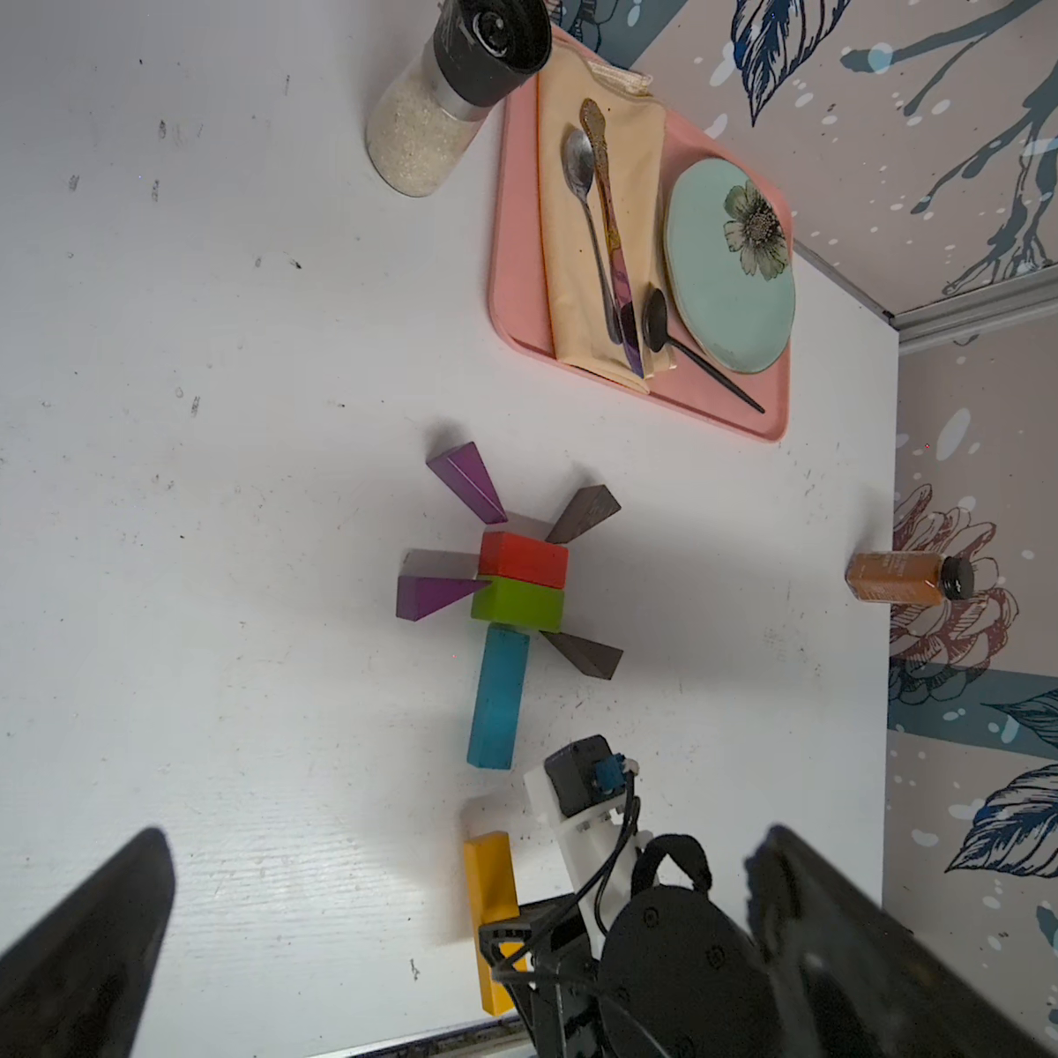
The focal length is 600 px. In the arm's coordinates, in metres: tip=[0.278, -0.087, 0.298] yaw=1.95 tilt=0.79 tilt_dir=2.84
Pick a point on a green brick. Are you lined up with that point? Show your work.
Green brick: at (519, 604)
Spot straight below the gripper: (186, 664)
Offset right in the image ≈ 0.210 m
Offset up in the image ≈ 0.029 m
Image right, in the arm's axes = (cos(yaw), sin(yaw)) = (cos(1.95), sin(1.95)) = (-0.370, 0.929)
Image up, in the arm's axes = (-sin(yaw), cos(yaw)) = (-0.929, -0.370)
Move = offset right * image right + offset up * image up = 0.210 * (-0.370, 0.929) + 0.029 * (-0.929, -0.370) = (-0.105, 0.184) m
New position = tip + move = (0.278, -0.087) + (-0.105, 0.184) = (0.173, 0.097) m
Length of the move = sqrt((-0.105)^2 + 0.184^2) = 0.212 m
Lined up (within 0.02 m)? 0.212 >= 0.02, so no
